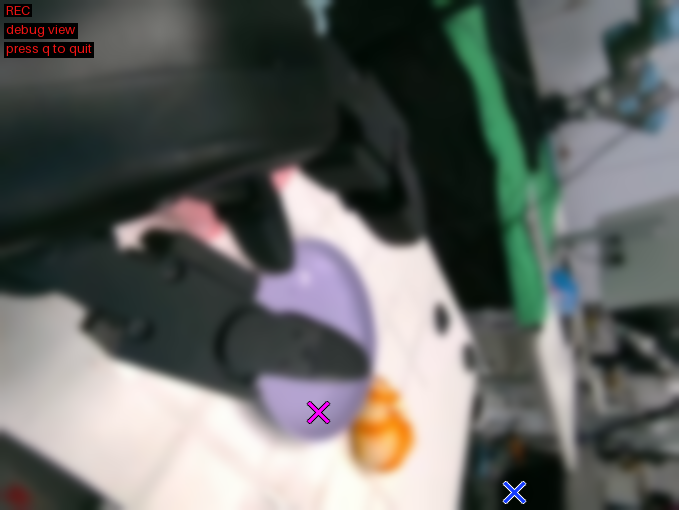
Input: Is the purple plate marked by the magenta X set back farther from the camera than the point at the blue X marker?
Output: No.
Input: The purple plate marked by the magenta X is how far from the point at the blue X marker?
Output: Roughly 239.5 centimeters.
